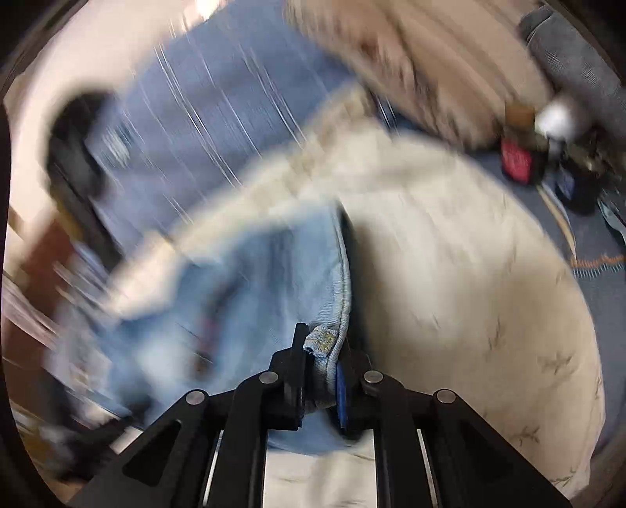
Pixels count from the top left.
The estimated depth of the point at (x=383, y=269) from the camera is 7.8 inches.
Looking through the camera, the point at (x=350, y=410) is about 2.6 inches away.
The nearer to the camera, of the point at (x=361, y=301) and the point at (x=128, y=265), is the point at (x=361, y=301).
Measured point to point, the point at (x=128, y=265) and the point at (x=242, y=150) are 19.9 inches apart.
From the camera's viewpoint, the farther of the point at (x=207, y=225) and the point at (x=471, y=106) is the point at (x=207, y=225).
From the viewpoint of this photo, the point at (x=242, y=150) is 15.0 inches away.
